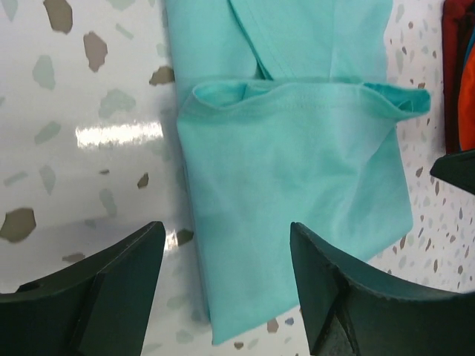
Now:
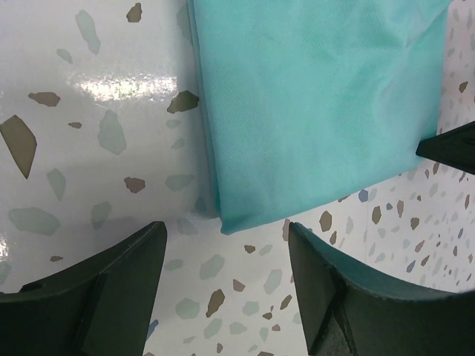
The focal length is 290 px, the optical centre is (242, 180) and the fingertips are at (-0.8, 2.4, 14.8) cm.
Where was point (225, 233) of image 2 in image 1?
[215, 344]
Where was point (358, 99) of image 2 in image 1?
[325, 215]
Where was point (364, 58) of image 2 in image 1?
[325, 185]
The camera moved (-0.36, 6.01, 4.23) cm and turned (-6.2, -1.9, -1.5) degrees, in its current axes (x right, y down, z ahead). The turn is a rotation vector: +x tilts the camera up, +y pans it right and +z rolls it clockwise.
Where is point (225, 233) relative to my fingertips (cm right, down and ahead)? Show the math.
Match in image 1: (215, 344)
Lens distortion: small
Without the rotation = (215, 344) rotated by (6.2, 1.9, 1.5) degrees = (222, 304)
Shift in y = 304 - 233 = 71 px
Pixels from centre = 304 - 180 = 124 px
Depth = (focal length * move down - pixels from centre * move ahead) / shift = (290 * 6.01 - 124 * 4.23) / 71 = (1742.9 - 524.52) / 71 = 1218.38 / 71 = 17.2 cm
Right of the camera = (x - centre x) * depth / focal length = (225 - 242) * 17.2 / 290 = -1.0 cm
Down from the camera = (y - centre y) * depth / focal length = (233 - 180) * 17.2 / 290 = 3.1 cm
From the fingertips = (right, down, depth) - fingertips = (-1.0, 3.1, 17.2) - (-0.8, 2.4, 14.8) = (-0.2, 0.7, 2.4) cm
Would the fingertips close on that exact spot? no
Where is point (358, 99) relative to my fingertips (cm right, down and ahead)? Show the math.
Match in image 1: (325, 215)
Lens distortion: small
Without the rotation = (325, 215) rotated by (6.2, 1.9, 1.5) degrees = (334, 186)
Shift in y = 186 - 99 = 87 px
Pixels from centre = 186 - 180 = 6 px
Depth = (focal length * move down - pixels from centre * move ahead) / shift = (290 * 6.01 - 6 * 4.23) / 87 = (1742.9 - 25.38) / 87 = 1717.52 / 87 = 19.7 cm
Right of the camera = (x - centre x) * depth / focal length = (358 - 242) * 19.7 / 290 = 7.9 cm
Down from the camera = (y - centre y) * depth / focal length = (99 - 180) * 19.7 / 290 = -5.5 cm
From the fingertips = (right, down, depth) - fingertips = (7.9, -5.5, 19.7) - (-0.8, 2.4, 14.8) = (8.7, -7.9, 4.9) cm
Would the fingertips close on that exact spot? no
